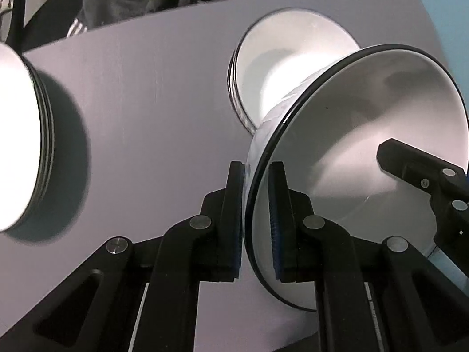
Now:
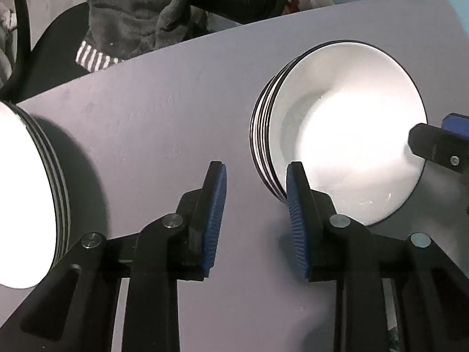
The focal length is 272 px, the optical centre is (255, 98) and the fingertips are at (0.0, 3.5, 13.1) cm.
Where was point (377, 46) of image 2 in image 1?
[349, 31]
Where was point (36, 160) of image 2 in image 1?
[32, 107]
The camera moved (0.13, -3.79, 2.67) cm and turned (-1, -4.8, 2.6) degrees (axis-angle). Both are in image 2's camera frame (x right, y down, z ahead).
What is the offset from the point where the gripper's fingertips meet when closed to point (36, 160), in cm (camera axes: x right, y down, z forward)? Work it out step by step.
In image 1: (32, 107)
Lens distortion: too large to triangulate
Depth: about 14.1 cm
Right of the camera: about -15.3 cm
Down from the camera: about 4.3 cm
Offset = (right, down, depth) - fingertips = (-15.3, 4.3, 14.1) - (0.0, 3.5, 13.1) = (-15.3, 0.8, 1.0) cm
Would closing now pinch that exact spot? no
